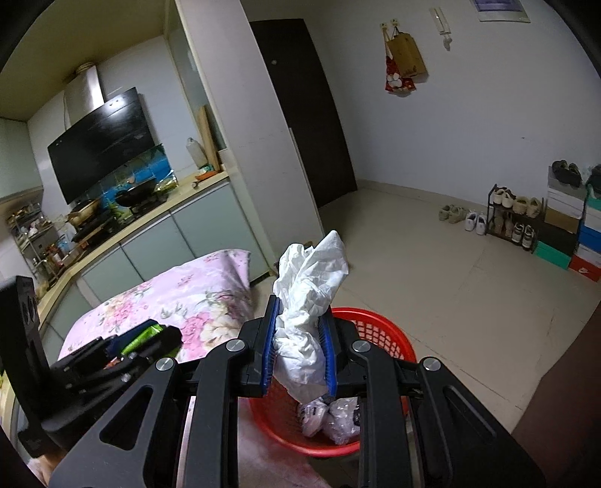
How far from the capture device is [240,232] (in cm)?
138.4

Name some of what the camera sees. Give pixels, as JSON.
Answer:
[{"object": "shoe rack", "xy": [514, 217]}]

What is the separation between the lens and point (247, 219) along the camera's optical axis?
137.3 cm

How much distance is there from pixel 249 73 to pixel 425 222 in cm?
151.0

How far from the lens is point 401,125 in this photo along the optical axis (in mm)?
1600

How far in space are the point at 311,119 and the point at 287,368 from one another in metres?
2.276

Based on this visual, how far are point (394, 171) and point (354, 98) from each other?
806mm

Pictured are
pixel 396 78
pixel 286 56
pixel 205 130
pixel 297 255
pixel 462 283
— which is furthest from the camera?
pixel 286 56

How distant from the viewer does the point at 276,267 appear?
1277 mm

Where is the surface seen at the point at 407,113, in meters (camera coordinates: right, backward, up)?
(0.871, -1.474, 1.057)

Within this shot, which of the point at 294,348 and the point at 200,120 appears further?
the point at 200,120

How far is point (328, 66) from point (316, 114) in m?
0.554

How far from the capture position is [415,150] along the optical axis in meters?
1.629

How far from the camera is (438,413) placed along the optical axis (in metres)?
0.042

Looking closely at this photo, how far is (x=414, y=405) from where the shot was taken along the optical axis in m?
0.056

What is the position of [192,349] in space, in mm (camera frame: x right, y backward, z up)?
(-162, -301, -158)

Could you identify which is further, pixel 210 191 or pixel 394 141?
pixel 394 141

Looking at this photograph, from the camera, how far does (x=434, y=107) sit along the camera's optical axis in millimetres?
1242
